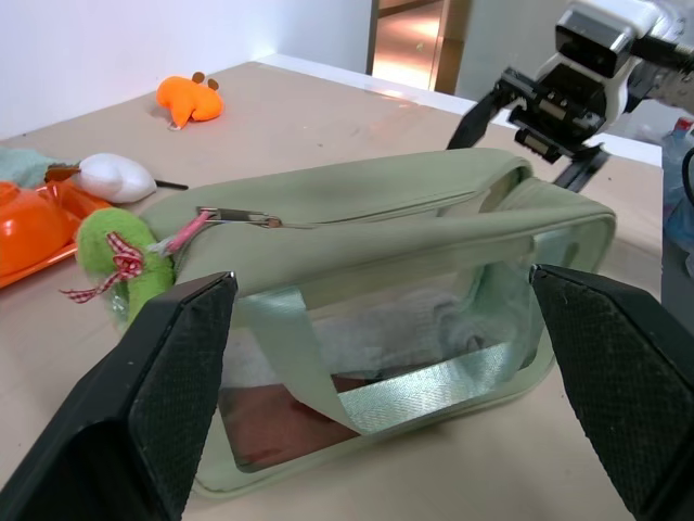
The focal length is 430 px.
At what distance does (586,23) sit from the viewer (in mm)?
243

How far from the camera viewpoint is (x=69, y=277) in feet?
1.177

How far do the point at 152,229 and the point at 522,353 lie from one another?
0.743 feet

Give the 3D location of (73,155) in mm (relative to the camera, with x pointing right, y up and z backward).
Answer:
(-343, 128, -518)

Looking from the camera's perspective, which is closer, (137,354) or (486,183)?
(137,354)

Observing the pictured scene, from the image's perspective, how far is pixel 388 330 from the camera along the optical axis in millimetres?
283

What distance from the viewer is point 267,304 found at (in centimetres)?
16.8

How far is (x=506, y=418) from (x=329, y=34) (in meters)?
1.042

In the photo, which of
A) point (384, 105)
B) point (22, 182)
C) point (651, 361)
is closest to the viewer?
point (651, 361)

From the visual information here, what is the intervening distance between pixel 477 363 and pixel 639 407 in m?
0.221

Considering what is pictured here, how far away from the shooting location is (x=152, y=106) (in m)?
0.648

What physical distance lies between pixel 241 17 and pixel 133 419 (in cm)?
90.6

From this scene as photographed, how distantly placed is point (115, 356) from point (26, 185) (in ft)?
1.569

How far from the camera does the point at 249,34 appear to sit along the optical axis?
0.836 meters

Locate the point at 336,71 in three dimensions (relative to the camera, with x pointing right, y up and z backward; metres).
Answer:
(-0.031, 0.380, -0.857)

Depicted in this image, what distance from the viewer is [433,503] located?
0.235 metres

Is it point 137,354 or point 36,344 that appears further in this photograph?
point 36,344

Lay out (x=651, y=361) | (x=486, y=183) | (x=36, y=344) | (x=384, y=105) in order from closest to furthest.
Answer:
(x=651, y=361) < (x=486, y=183) < (x=36, y=344) < (x=384, y=105)

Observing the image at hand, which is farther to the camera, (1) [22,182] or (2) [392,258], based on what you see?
(1) [22,182]

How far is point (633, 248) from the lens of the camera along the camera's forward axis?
1.460 feet

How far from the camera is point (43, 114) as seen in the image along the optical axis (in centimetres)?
56.8

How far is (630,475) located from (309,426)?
0.680ft

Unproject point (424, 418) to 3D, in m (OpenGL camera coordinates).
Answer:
(0.045, -0.099, -0.267)
